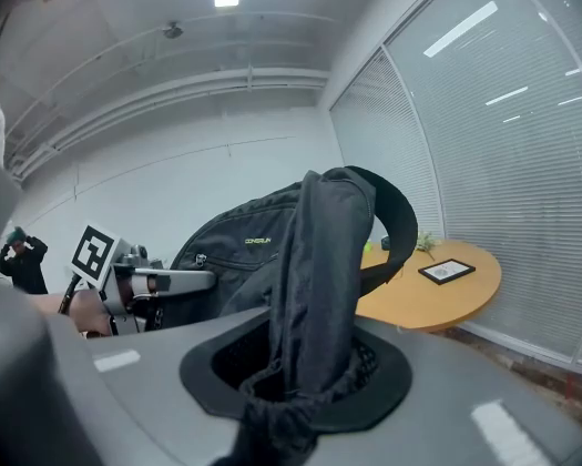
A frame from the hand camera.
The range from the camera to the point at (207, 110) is 178.9 centimeters.
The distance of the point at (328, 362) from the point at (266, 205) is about 17.2 centimeters.
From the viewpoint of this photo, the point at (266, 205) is 20.4 centimeters away.
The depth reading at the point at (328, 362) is 7.4 centimeters.
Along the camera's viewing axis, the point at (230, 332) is 7.5 centimeters out.
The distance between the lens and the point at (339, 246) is 9.3 centimeters.
